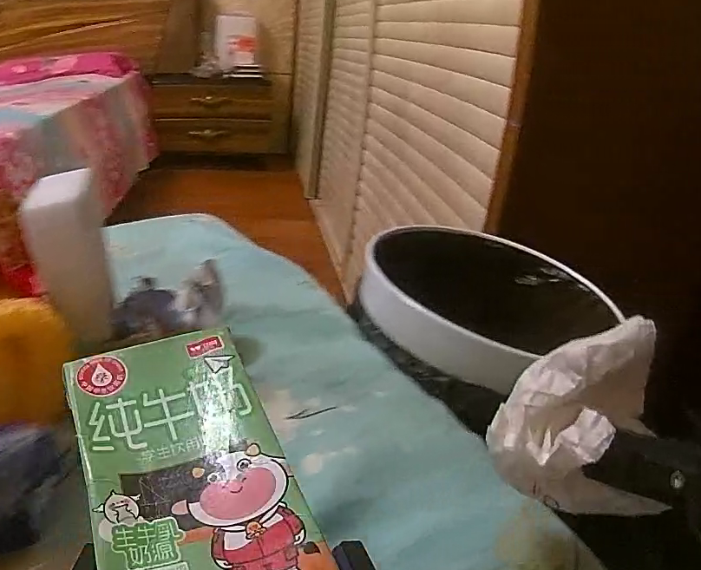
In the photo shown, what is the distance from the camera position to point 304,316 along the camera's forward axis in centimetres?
36.9

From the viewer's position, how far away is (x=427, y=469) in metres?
0.260

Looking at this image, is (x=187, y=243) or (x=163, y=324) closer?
(x=163, y=324)

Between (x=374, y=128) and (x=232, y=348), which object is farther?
(x=374, y=128)

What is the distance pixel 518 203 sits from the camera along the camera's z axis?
60.7 centimetres

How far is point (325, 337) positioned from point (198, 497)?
0.249m

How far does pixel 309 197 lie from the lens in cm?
214.2

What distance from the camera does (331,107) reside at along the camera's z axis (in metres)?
1.867

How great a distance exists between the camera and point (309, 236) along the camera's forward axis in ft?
6.034

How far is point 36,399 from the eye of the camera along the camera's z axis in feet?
0.704

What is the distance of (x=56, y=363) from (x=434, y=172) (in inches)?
27.15

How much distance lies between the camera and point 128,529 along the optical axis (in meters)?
0.093

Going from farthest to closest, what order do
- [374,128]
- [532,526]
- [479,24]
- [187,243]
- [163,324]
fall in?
[374,128] → [479,24] → [187,243] → [163,324] → [532,526]

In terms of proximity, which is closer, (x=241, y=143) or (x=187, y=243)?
(x=187, y=243)

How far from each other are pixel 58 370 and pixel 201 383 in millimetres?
138

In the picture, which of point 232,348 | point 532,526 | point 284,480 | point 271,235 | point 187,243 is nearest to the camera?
point 284,480

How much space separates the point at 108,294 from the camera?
259 mm

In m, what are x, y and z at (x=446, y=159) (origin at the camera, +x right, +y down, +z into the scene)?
(0.144, -0.186, 0.772)

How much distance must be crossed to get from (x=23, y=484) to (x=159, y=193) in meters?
2.023

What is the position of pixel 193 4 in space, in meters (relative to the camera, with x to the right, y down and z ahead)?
(-0.630, -1.366, 2.253)

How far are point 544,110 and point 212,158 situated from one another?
2102 millimetres

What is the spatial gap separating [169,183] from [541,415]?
2208mm

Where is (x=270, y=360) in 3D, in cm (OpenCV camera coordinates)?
(-4.8, 4.5, 31.9)
